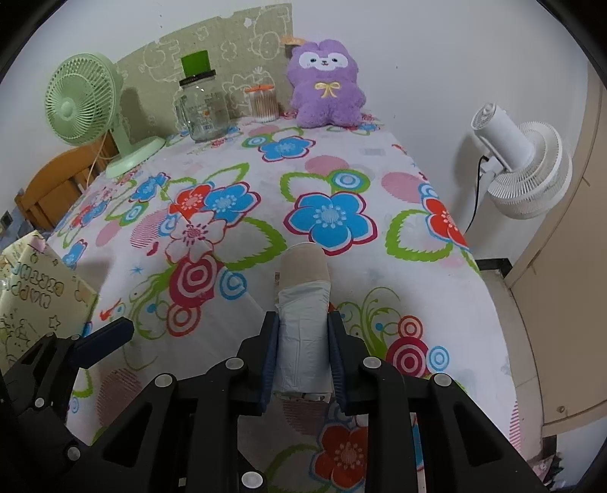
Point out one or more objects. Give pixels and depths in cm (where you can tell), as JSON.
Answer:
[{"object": "glass jar", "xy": [201, 109]}, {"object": "flowered table", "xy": [341, 159], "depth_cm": 27.6}, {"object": "purple plush", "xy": [324, 83], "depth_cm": 31.8}, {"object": "white fan", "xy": [523, 170]}, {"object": "green fan", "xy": [87, 109]}]

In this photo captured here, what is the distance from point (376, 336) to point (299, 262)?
6.6 cm

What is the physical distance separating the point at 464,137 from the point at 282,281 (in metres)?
0.681

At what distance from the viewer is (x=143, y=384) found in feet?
0.387

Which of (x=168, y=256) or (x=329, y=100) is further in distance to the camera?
(x=329, y=100)

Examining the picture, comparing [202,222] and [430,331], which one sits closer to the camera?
[430,331]

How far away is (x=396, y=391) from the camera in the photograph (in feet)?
0.199

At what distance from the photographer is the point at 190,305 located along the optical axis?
0.158 m

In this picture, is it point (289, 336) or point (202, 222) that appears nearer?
point (289, 336)

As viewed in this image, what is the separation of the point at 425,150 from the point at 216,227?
58.8 centimetres

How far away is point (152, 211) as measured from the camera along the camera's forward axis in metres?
0.248

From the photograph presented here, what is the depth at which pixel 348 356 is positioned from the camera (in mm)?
83

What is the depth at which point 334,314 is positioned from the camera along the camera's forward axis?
11.4 cm

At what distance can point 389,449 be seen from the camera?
0.040 meters

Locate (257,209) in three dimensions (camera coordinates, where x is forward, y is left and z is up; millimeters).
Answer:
(221, 43, 49)

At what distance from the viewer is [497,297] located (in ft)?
2.871

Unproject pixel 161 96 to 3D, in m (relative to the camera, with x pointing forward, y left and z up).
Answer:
(0.402, 0.353, 0.414)

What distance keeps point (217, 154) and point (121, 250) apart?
21.3 centimetres
